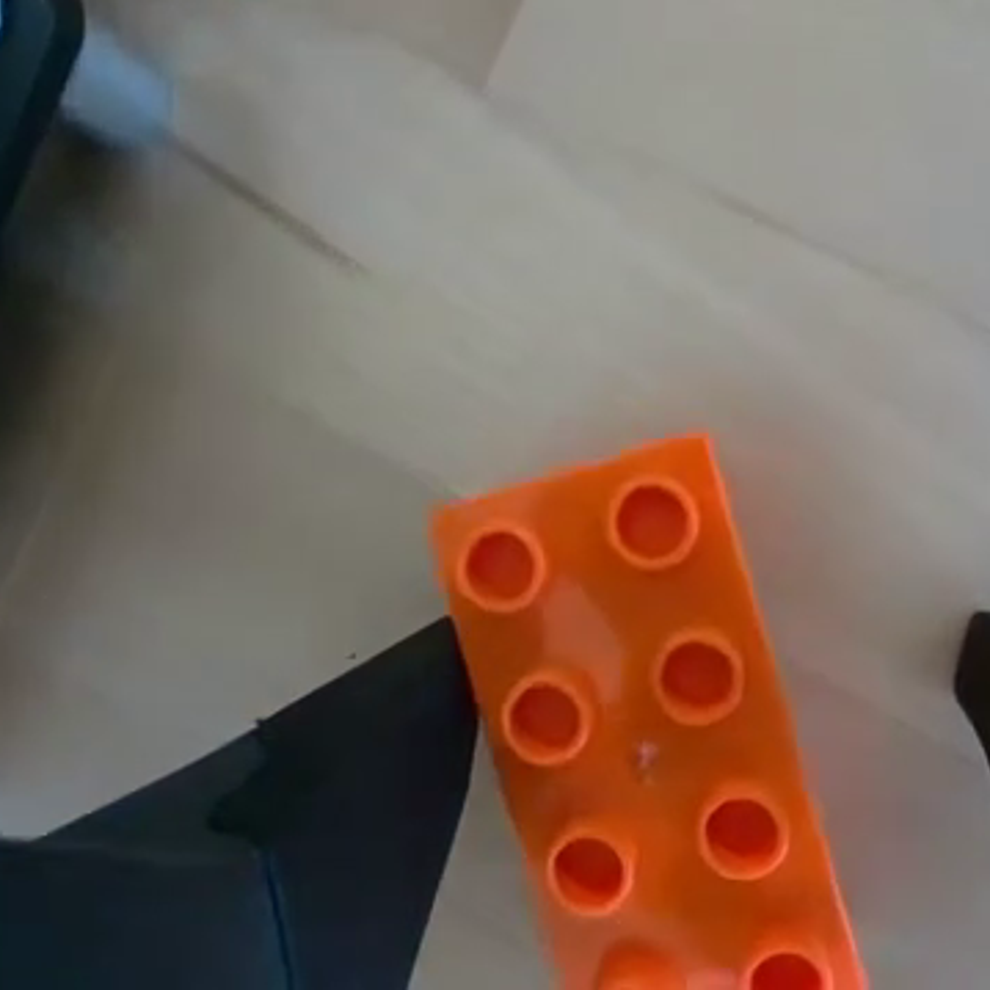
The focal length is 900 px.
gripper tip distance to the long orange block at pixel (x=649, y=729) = 2 centimeters
